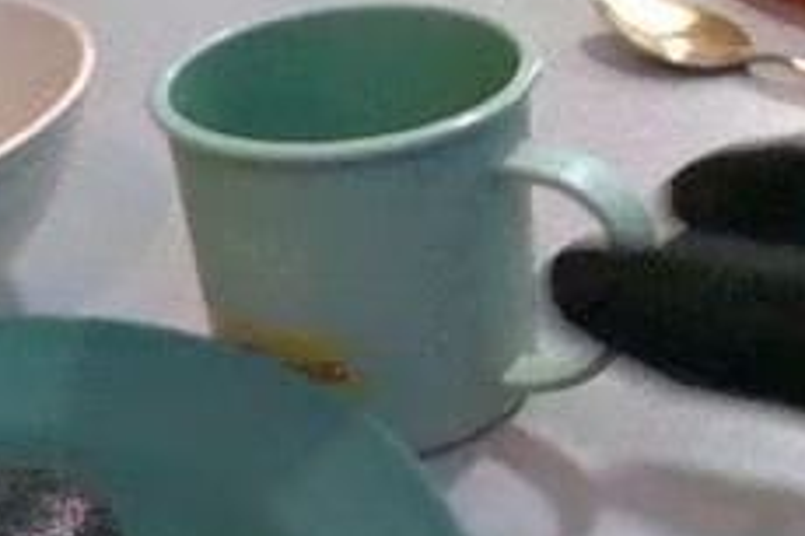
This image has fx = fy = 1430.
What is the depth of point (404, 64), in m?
0.322
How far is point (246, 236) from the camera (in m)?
0.279
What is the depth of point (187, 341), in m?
0.291
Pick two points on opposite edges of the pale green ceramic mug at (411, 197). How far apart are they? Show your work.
Real span ~ 10.1 cm
Edges: (361, 7), (474, 434)
Span in pixels = sqrt((474 - 361)**2 + (434 - 7)**2) = 442 px
